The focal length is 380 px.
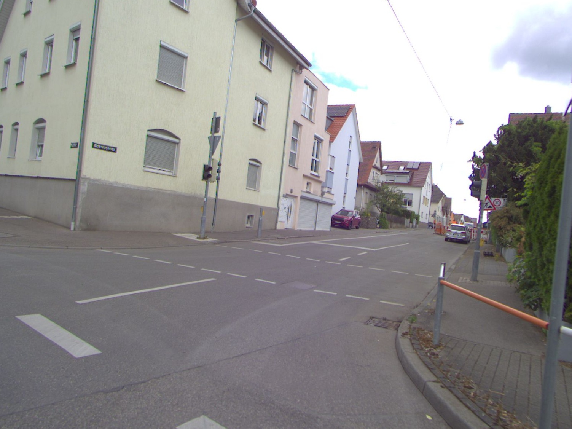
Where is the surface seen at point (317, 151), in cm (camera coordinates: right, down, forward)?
(217, -419, 2585)

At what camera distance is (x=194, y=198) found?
15.6 meters

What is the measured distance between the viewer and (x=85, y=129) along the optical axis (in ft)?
41.5

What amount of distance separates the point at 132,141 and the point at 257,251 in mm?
5805

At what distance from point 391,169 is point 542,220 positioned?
67700 mm

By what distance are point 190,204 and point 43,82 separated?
712 centimetres

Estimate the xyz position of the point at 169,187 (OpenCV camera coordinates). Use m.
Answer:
(-4.45, -1.01, 14.83)

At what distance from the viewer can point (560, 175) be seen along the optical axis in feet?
15.8

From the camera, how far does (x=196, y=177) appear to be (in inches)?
619

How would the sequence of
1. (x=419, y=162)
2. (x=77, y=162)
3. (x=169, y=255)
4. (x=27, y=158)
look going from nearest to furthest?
(x=169, y=255) → (x=77, y=162) → (x=27, y=158) → (x=419, y=162)

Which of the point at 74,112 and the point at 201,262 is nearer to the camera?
the point at 201,262

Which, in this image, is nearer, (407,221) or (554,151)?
(554,151)

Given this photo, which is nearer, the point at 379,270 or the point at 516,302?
the point at 516,302

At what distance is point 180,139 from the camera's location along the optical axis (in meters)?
15.1

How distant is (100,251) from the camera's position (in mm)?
10293

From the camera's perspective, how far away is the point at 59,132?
14.0 m

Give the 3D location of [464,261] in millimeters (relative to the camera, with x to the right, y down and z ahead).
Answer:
(7559, 1910, 15375)

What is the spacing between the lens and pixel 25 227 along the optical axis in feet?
41.4

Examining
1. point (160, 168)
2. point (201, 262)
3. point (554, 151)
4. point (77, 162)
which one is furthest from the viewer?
point (160, 168)

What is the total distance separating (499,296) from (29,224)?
14344 millimetres

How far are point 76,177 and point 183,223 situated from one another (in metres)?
4.01

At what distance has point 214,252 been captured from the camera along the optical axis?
39.1 feet

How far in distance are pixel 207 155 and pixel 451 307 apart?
11.8 m
